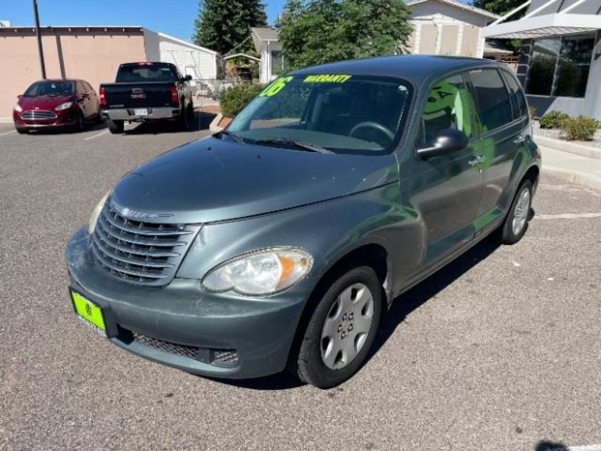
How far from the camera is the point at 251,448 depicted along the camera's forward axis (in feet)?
7.77

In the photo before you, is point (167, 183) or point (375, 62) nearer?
point (167, 183)

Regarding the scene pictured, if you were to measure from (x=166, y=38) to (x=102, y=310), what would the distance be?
3959 cm

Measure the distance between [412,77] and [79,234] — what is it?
8.11 feet

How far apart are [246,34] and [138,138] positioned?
1746 inches

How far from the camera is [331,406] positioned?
105 inches

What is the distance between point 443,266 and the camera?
11.9ft

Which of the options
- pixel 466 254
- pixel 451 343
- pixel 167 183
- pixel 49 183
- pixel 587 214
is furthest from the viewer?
pixel 49 183

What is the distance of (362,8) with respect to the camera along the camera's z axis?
12.2 meters

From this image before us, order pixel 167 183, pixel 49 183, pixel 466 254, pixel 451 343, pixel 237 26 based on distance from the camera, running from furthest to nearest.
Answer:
pixel 237 26
pixel 49 183
pixel 466 254
pixel 451 343
pixel 167 183

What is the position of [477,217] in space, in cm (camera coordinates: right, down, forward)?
(144, -6, 396)

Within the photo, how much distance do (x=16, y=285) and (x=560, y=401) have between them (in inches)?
159

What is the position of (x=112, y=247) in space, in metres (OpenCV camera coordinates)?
(-1.01, 0.12, 2.63)

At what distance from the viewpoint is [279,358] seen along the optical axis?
241 centimetres

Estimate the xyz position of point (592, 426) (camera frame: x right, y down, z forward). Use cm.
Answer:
(149, 103, 250)

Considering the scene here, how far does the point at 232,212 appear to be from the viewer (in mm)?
2406

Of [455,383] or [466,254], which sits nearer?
[455,383]

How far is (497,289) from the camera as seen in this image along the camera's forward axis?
13.4ft

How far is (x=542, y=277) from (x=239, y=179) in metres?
3.05

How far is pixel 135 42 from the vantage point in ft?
77.5

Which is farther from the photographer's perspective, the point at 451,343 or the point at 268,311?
the point at 451,343

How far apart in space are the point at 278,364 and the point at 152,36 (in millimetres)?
30359

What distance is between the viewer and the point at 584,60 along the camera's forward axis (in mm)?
13789
